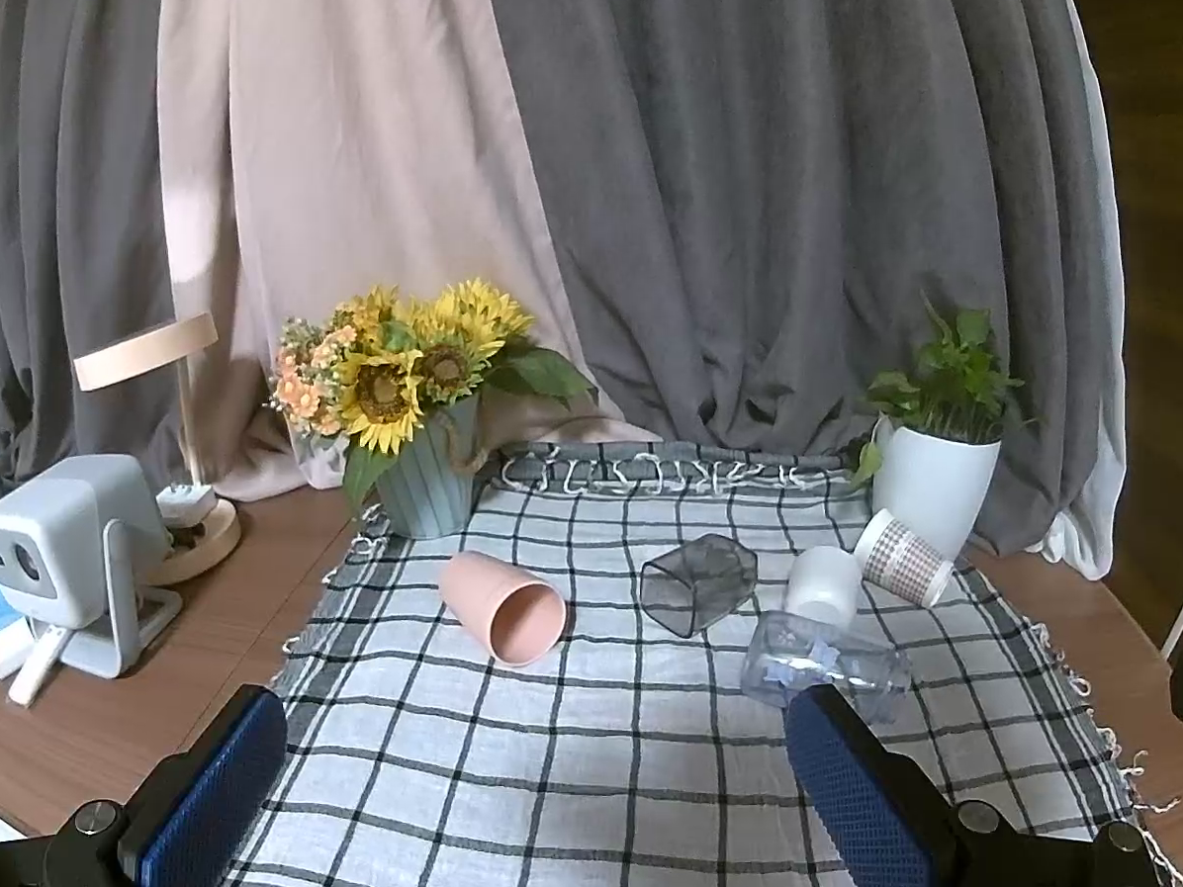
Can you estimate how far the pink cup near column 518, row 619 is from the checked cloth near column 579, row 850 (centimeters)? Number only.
22.8
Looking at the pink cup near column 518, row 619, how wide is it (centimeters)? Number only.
6.6
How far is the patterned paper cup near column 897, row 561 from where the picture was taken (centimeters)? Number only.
50.1
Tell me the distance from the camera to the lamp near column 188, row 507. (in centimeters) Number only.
67.5
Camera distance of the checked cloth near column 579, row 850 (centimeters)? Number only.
33.3
